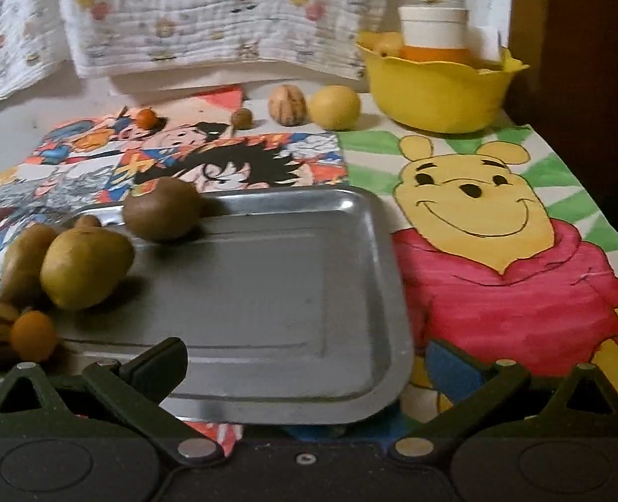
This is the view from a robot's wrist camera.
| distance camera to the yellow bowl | 13.7 inches |
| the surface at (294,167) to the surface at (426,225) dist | 6.0 inches |
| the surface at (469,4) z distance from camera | 17.0 inches |
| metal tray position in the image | (283,297) |
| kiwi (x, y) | (162,209) |
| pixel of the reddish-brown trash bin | not visible |
